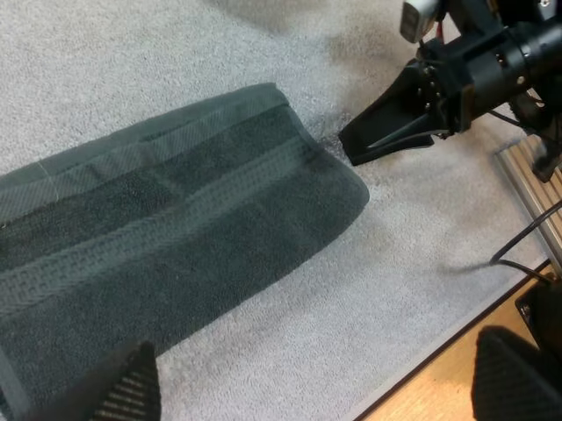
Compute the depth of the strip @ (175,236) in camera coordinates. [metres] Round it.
0.34 m
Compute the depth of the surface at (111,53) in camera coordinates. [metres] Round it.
0.37 m
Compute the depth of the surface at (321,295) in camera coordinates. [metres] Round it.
0.38 m
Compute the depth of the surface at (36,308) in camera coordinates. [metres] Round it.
0.29 m
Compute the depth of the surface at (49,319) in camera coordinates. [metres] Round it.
0.29 m
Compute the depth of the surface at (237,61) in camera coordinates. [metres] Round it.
0.42 m
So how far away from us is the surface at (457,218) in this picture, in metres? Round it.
0.47 m
